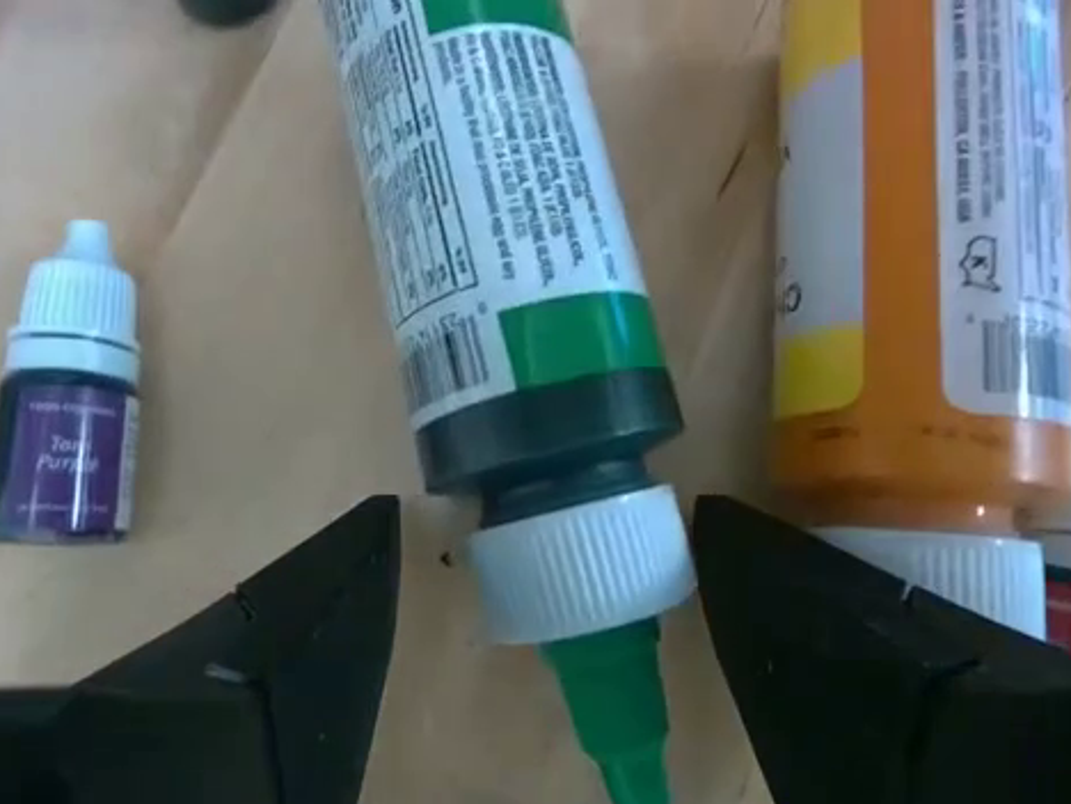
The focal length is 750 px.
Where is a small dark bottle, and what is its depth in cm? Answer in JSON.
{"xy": [67, 411], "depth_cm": 10.3}
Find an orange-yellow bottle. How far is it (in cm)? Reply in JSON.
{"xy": [925, 399], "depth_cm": 8.4}
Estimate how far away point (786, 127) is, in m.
0.101
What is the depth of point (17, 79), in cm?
13.0
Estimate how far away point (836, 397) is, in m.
0.088
